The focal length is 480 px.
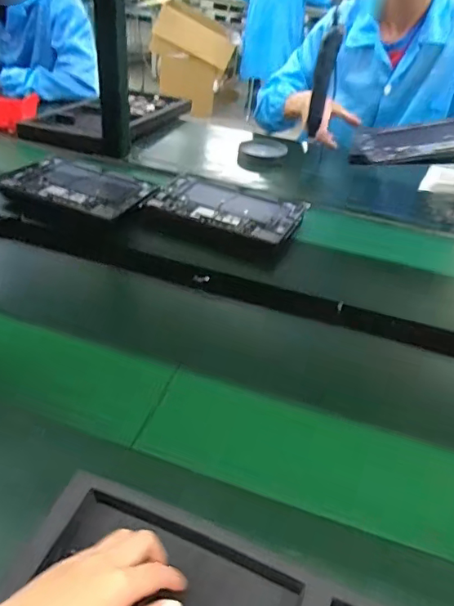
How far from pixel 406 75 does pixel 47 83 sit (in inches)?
32.65

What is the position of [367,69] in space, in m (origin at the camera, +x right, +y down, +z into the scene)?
(0.314, -0.521, 1.132)

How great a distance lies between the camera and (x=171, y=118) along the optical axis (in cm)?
115.4

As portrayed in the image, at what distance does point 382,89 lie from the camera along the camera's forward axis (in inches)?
44.32

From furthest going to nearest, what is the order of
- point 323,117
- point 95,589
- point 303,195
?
point 303,195
point 323,117
point 95,589

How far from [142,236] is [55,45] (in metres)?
0.72

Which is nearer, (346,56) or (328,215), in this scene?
(328,215)

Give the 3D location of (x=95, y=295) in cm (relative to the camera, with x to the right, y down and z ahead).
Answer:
(-23.4, -1.3, 85.3)

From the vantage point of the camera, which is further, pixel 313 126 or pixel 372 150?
pixel 313 126

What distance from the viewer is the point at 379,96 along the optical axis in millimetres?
1134

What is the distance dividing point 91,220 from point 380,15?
2.568 ft

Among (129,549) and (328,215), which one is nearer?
(129,549)

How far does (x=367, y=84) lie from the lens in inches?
44.89

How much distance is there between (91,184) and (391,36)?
0.73 m

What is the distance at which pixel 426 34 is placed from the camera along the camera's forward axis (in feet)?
3.51

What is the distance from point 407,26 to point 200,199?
62.2 centimetres

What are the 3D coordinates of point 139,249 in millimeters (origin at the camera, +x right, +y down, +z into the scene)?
(-157, -94, 863)

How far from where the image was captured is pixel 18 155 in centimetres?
106.7

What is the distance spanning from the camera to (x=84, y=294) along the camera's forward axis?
835 mm

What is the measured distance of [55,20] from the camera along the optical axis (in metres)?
1.25

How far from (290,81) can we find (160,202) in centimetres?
58.3

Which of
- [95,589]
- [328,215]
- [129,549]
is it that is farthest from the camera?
[328,215]

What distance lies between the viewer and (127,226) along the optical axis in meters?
0.82
